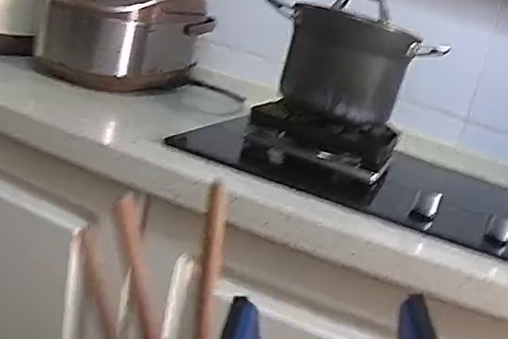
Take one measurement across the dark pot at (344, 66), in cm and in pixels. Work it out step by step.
Real size ≈ 26.3 cm
Edges: (284, 64), (449, 48)
Size in the image = sqrt((449 - 284)^2 + (64 - 48)^2) = 166 px
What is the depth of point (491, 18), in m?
1.126
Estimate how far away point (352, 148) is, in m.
0.865
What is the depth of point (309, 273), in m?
0.681
